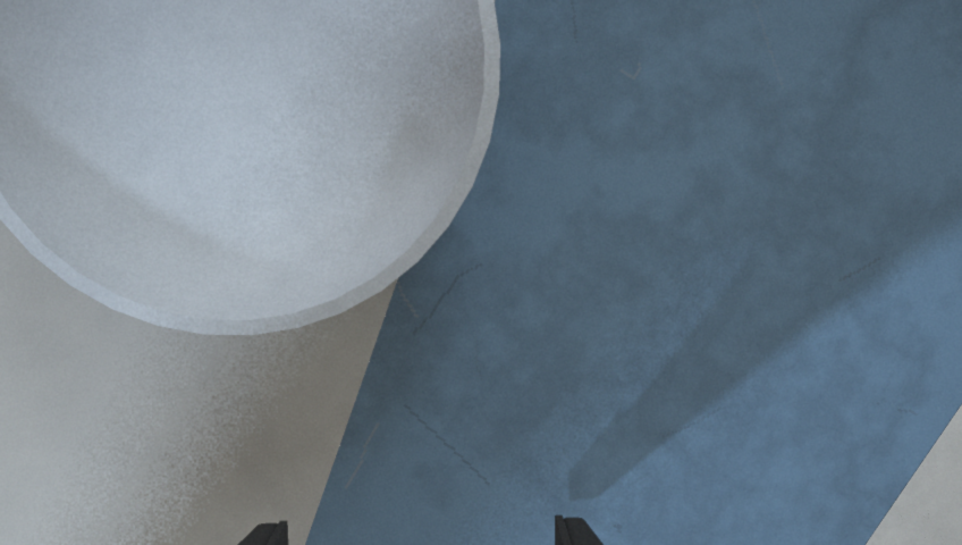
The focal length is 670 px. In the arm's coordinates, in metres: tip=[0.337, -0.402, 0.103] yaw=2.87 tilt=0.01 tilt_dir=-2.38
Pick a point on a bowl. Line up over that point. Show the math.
Bowl: pixel (241, 148)
Spot straight below the gripper: (424, 512)
Gap right in the picture ≈ -0.039 m
Gap up in the picture ≈ 0.088 m
Picture right, in the arm's axes = (cos(yaw), sin(yaw)) = (cos(2.87), sin(2.87)) = (-0.963, 0.268)
Picture up, in the arm's axes = (-sin(yaw), cos(yaw)) = (-0.268, -0.963)
Move = gap right × picture right + gap up × picture up = -0.039 × (-0.963, 0.268) + 0.088 × (-0.268, -0.963) = (0.014, -0.095) m
Goal = tip + move = (0.337, -0.402) + (0.014, -0.095) = (0.351, -0.497) m
Length of the move = √(0.014² + (-0.095)²) = 0.096 m
Lined up before the move (within 0.02 m)? 0.096 ≥ 0.02, so no
